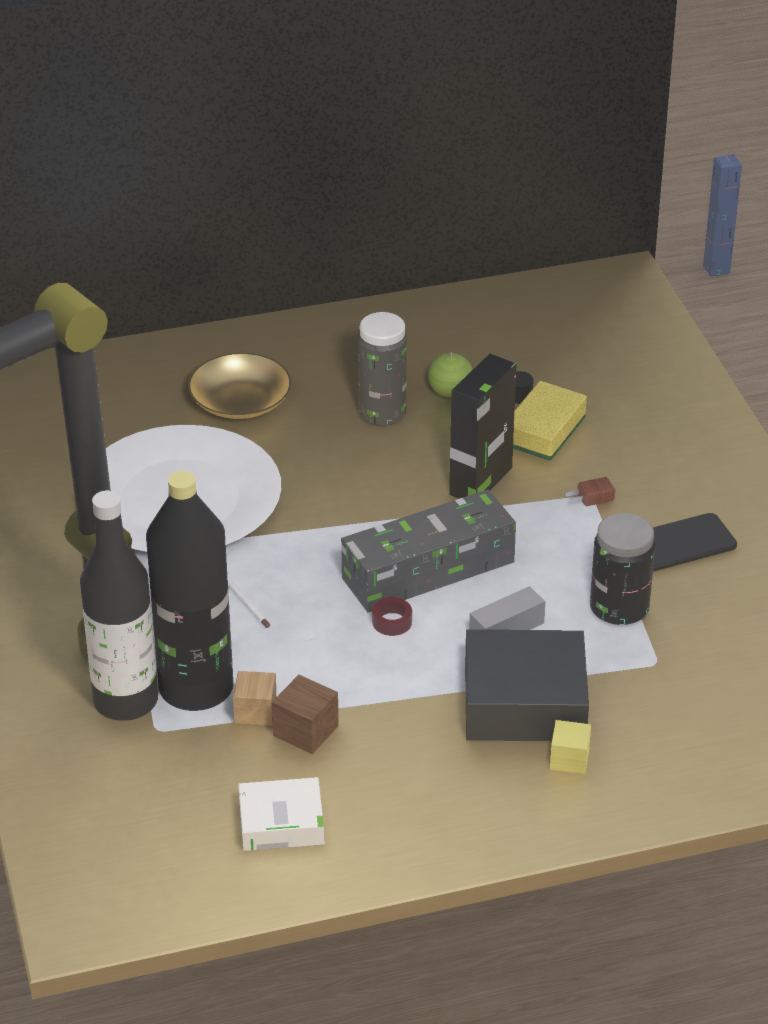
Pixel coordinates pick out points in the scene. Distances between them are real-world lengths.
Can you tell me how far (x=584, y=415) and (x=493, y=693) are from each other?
60.2 cm

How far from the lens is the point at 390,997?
361.8cm

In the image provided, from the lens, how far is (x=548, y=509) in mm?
3094

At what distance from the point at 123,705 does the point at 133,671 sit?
0.05 metres

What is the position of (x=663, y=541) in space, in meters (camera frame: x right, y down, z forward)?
(0.349, 0.037, 3.034)

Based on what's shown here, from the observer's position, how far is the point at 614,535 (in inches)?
112.77

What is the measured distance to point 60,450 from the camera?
10.457 ft

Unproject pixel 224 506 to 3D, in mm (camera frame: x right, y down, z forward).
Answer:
(-203, -7, 3093)

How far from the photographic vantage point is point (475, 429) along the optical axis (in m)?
3.02

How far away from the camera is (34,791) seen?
107.11 inches

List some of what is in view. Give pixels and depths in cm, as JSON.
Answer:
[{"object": "block", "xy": [305, 714], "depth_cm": 273.6}, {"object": "bottle", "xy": [190, 599], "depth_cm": 270.5}]

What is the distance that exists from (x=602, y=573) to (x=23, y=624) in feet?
2.29

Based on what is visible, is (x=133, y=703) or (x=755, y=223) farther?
(x=755, y=223)

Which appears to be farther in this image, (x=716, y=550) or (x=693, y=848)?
(x=716, y=550)

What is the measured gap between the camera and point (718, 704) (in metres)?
2.83

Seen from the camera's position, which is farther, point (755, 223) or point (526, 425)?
point (755, 223)

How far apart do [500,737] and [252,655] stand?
322 mm

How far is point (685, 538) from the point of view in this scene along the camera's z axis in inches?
119.60
